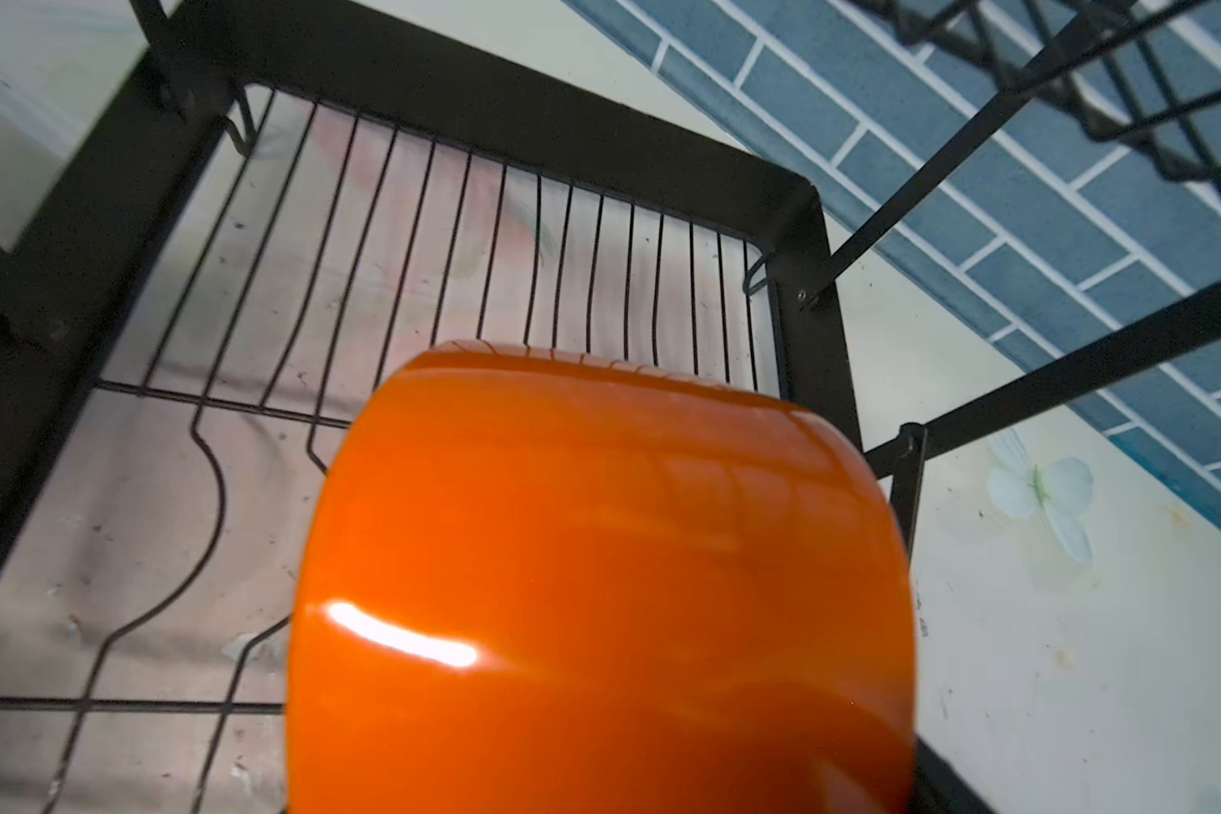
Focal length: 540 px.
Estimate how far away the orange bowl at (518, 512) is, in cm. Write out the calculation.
Real size ≈ 6.3 cm
Edges: (296, 607), (911, 605)
Apparent size = sqrt((911 - 296)^2 + (607 - 605)^2) = 615 px
Depth = focal length * real size / apparent size = 540 * 6.3 / 615 = 5.5 cm
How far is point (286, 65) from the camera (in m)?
0.233
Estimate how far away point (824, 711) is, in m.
0.053
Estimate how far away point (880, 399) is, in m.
0.341
